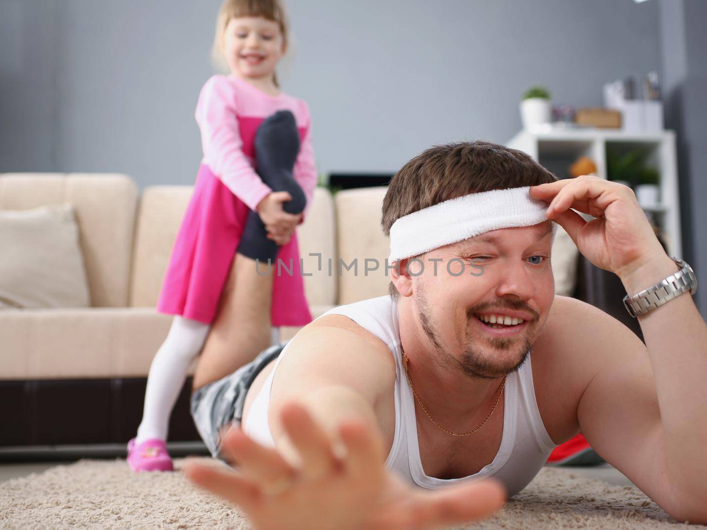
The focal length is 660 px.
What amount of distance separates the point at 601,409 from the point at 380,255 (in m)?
1.95

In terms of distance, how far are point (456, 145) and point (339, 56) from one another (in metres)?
3.39

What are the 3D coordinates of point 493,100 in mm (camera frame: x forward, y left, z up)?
(4290, -906, 1067)

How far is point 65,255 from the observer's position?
2.68 meters

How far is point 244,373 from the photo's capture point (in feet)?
4.87

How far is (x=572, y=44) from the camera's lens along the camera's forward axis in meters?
4.34

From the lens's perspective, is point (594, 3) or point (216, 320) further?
point (594, 3)

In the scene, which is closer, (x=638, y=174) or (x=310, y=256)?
(x=310, y=256)

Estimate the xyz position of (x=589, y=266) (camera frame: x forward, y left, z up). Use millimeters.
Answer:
(2299, -822, -5)

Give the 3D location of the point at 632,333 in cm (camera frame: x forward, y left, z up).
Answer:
(113, -48, -12)

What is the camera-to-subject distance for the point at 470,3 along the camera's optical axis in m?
4.34

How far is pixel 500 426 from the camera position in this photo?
1068mm

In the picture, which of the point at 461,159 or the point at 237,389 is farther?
the point at 237,389

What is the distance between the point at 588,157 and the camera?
3886 mm

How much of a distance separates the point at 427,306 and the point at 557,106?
11.9 ft

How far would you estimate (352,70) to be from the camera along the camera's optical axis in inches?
167

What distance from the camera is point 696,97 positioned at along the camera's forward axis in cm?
384

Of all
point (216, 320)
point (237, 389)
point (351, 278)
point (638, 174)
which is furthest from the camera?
point (638, 174)

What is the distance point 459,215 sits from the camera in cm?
94

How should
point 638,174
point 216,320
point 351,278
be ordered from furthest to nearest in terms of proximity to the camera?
point 638,174
point 351,278
point 216,320

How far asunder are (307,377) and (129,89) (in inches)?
146

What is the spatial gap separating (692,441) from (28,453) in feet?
7.13

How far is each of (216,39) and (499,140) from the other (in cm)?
266
